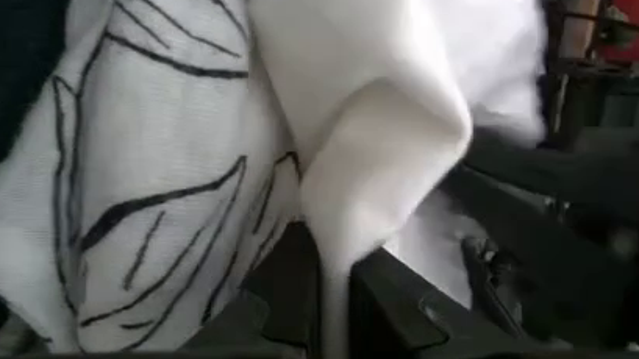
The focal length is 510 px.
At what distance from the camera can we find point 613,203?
0.160 m

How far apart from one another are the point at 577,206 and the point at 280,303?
0.416 ft

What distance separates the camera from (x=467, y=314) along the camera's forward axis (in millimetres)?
70

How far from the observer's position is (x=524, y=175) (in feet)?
0.554

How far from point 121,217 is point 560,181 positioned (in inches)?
5.22

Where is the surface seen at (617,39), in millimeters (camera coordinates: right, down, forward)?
(1010, -477, 1780)

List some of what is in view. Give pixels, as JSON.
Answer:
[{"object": "white cloth", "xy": [399, 80]}]

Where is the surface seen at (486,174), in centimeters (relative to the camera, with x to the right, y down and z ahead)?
(5.5, -0.2, 17.3)

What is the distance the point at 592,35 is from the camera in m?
1.722

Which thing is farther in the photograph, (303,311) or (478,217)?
(478,217)

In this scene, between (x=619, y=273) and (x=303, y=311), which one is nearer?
(x=303, y=311)

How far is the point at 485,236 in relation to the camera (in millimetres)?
174

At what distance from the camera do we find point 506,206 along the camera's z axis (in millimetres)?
171

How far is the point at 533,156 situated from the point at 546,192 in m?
0.012

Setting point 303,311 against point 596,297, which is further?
point 596,297

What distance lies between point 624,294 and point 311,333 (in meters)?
0.131

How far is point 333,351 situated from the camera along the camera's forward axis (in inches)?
3.55

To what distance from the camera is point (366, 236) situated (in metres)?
0.093
